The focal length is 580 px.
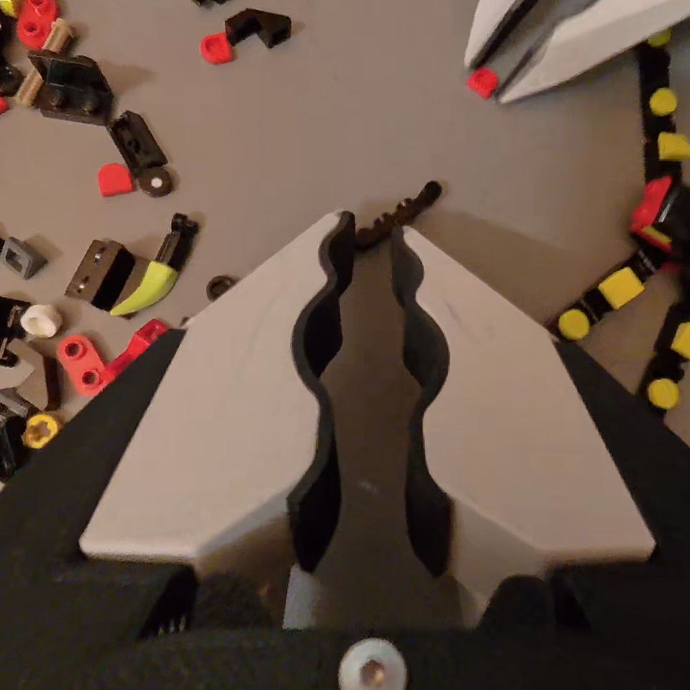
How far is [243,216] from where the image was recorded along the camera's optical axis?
0.156m

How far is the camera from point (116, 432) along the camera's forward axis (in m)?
0.082

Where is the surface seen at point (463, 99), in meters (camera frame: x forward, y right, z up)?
(0.167, 0.037, 0.077)

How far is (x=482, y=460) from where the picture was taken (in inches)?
2.98

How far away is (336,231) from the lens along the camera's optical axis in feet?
0.400

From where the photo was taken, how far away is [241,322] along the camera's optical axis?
0.327 ft

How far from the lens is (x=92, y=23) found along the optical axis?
0.156 metres

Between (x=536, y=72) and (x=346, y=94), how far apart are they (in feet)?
0.180

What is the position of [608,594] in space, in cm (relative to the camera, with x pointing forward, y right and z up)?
(6.2, 2.8, -2.5)

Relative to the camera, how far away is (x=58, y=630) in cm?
6.2

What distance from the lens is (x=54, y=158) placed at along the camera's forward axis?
0.152 m

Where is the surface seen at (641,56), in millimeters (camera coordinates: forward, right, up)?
(174, 99, 97)

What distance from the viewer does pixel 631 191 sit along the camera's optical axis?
0.170 metres
